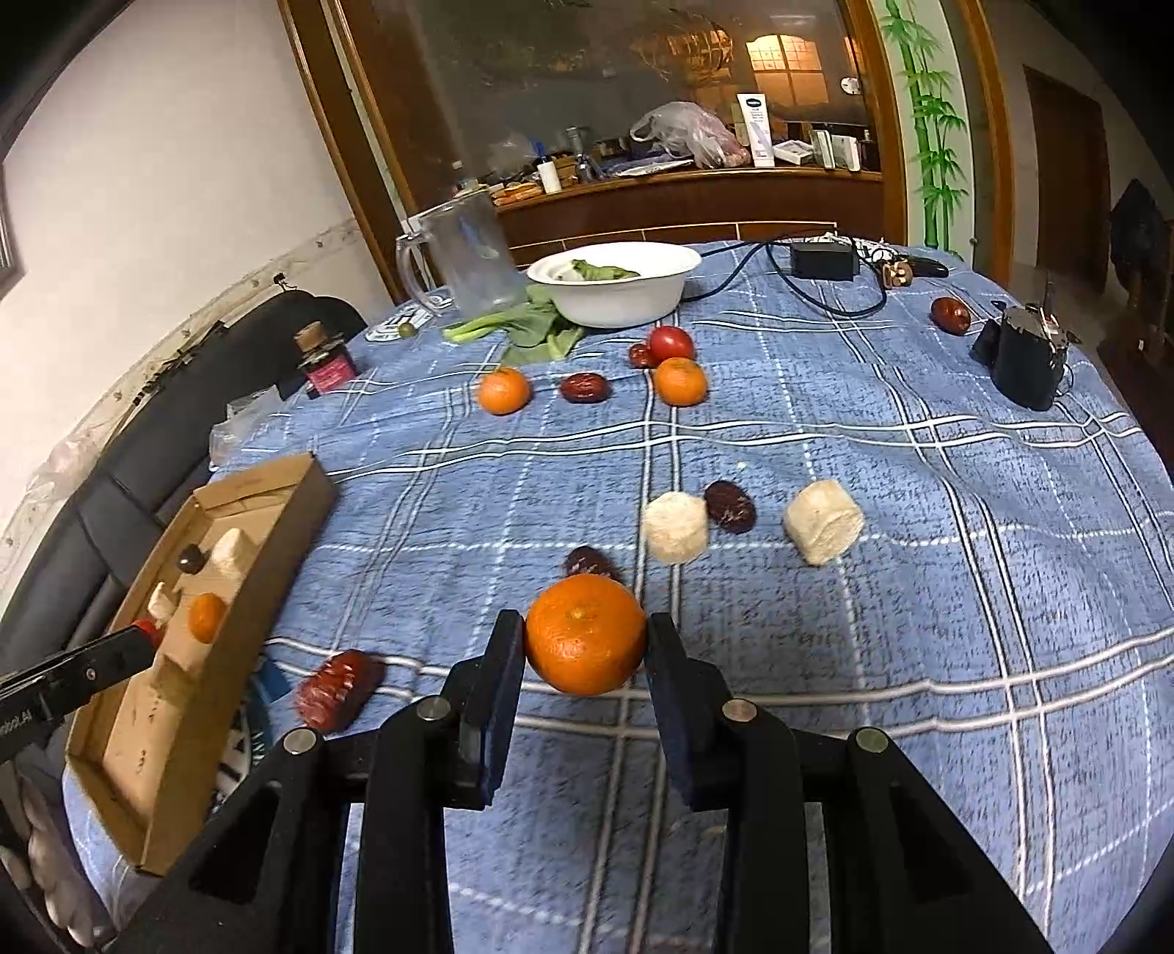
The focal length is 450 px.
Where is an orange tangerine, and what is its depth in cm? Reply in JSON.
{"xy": [585, 633], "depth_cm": 10.6}
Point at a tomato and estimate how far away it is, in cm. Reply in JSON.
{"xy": [672, 342], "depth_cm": 28.9}
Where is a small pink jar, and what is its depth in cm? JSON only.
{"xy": [327, 364], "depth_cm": 43.3}
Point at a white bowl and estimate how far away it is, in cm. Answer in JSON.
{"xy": [624, 290], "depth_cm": 31.7}
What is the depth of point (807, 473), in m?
0.204
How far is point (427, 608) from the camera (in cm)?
20.4
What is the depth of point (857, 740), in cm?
6.5
